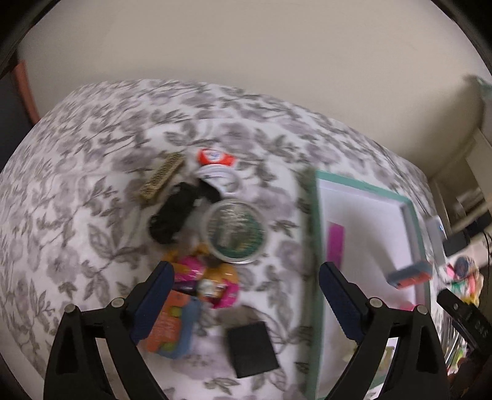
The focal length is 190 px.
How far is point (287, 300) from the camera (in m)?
0.185
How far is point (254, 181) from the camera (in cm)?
25.2
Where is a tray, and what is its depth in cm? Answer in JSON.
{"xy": [369, 225], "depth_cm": 24.4}
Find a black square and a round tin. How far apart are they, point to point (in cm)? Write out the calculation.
Black square: at (251, 349), depth ~ 13.3 cm
Round tin: at (235, 235), depth ~ 18.5 cm
Gap across the image ~ 9.7 cm
Depth gap = 18.5 - 13.3 = 5.2 cm
Distance = sqrt(gap across the image**2 + depth gap**2) = sqrt(9.7**2 + 5.2**2) = 11.0 cm
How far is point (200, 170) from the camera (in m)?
0.221
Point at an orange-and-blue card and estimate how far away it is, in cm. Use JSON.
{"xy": [170, 326], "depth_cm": 13.8}
